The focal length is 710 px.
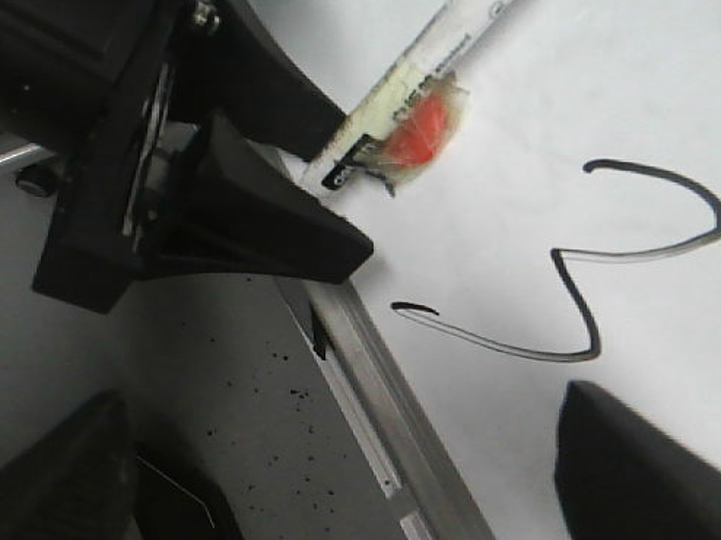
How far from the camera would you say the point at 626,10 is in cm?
21.2

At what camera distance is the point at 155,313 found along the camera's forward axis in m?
1.186

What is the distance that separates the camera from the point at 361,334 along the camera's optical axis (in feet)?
0.911

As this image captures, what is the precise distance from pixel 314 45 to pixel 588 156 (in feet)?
0.407

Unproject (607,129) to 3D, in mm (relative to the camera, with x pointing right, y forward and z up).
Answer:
(75, 218, 43)

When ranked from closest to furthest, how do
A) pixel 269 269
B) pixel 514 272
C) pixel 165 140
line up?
pixel 165 140
pixel 269 269
pixel 514 272

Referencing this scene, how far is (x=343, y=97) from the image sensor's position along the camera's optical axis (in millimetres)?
279

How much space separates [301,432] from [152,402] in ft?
0.847

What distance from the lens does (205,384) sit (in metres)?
1.137

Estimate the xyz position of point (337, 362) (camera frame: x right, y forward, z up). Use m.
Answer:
(-0.009, 0.287, -0.037)

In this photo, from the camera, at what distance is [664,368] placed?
0.704 feet

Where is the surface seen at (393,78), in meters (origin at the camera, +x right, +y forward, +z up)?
(0.011, 0.233, 0.063)

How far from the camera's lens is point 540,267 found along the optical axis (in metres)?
0.234

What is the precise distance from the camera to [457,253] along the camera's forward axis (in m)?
0.252

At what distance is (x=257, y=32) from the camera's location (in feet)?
0.775

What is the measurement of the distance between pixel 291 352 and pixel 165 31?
3.085 feet

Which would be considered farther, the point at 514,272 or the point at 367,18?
the point at 367,18

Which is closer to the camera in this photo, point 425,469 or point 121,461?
point 121,461

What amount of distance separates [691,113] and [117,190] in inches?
6.19

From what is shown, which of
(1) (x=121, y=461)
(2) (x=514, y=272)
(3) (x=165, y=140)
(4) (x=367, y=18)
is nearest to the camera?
(1) (x=121, y=461)

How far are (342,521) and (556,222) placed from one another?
2.925 feet

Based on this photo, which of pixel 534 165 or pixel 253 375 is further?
pixel 253 375
